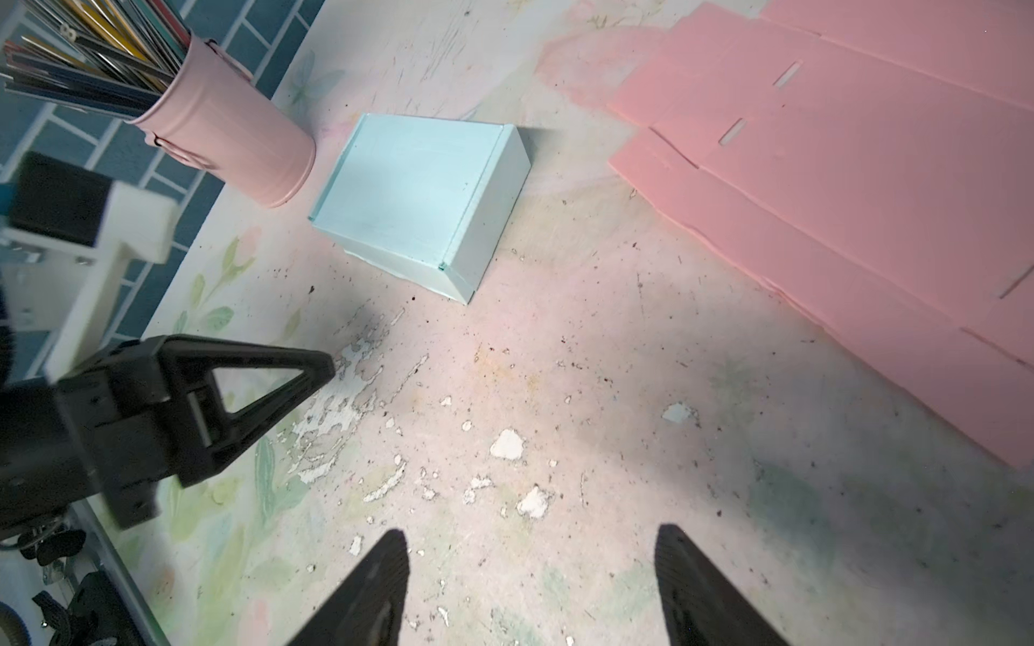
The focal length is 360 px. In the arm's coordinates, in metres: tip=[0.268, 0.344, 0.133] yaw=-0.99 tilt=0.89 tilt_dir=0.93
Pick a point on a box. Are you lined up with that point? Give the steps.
Box: pixel (425, 182)
Where the gripper would land, going straight down: (607, 512)
Gap right in the image: about -0.104 m
Gap up in the image: about 0.204 m
Image right, in the arm's axes = (cos(yaw), sin(yaw)) = (cos(-0.99), sin(-0.99)) = (0.549, -0.836)
Image up, in the arm's axes = (-sin(yaw), cos(yaw)) = (0.836, 0.549)
Move = gap right * image right + gap up * image up = -0.104 * (0.549, -0.836) + 0.204 * (0.836, 0.549) = (0.113, 0.199) m
Target = tip + move = (0.268, 0.344) + (0.113, 0.199) = (0.381, 0.543) m
Length of the move = sqrt(0.113^2 + 0.199^2) = 0.229 m
Lined up (within 0.02 m)? 0.229 >= 0.02, so no
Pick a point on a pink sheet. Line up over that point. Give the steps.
Pink sheet: pixel (863, 198)
Where the gripper would land, going straight down: (607, 512)
Gap right in the image: about 0.147 m
Gap up in the image: about 0.145 m
Image right, in the arm's axes = (cos(yaw), sin(yaw)) = (cos(-0.99), sin(-0.99)) = (0.549, -0.836)
Image up, in the arm's axes = (-sin(yaw), cos(yaw)) = (0.836, 0.549)
Move = gap right * image right + gap up * image up = 0.147 * (0.549, -0.836) + 0.145 * (0.836, 0.549) = (0.202, -0.043) m
Target = tip + move = (0.268, 0.344) + (0.202, -0.043) = (0.470, 0.301) m
Length of the move = sqrt(0.202^2 + (-0.043)^2) = 0.207 m
Lined up already (within 0.02 m)? 0.207 >= 0.02, so no
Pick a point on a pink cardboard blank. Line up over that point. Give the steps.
Pink cardboard blank: pixel (949, 369)
Where the gripper would land, going straight down: (607, 512)
Gap right in the image: about 0.157 m
Gap up in the image: about 0.059 m
Image right, in the arm's axes = (cos(yaw), sin(yaw)) = (cos(-0.99), sin(-0.99)) = (0.549, -0.836)
Image up, in the arm's axes = (-sin(yaw), cos(yaw)) = (0.836, 0.549)
Move = gap right * image right + gap up * image up = 0.157 * (0.549, -0.836) + 0.059 * (0.836, 0.549) = (0.136, -0.099) m
Target = tip + move = (0.268, 0.344) + (0.136, -0.099) = (0.404, 0.245) m
Length of the move = sqrt(0.136^2 + (-0.099)^2) = 0.168 m
Lined up already (within 0.02 m)? 0.168 >= 0.02, so no
